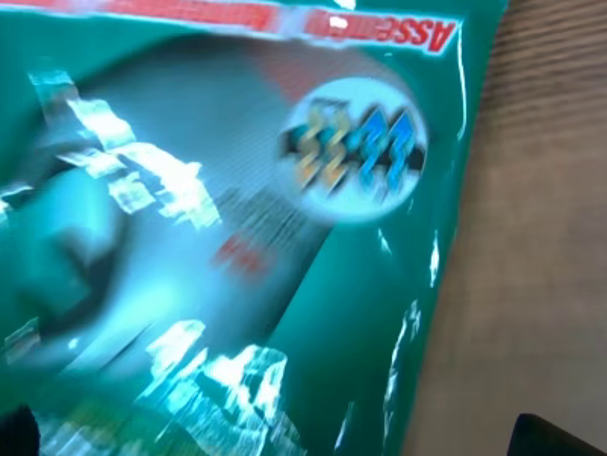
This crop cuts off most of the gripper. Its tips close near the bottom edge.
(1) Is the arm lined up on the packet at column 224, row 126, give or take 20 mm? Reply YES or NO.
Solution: NO
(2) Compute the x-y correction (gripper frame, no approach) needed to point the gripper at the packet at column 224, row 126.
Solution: left 12 mm / up 49 mm
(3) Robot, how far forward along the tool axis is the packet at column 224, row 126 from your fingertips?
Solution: about 56 mm
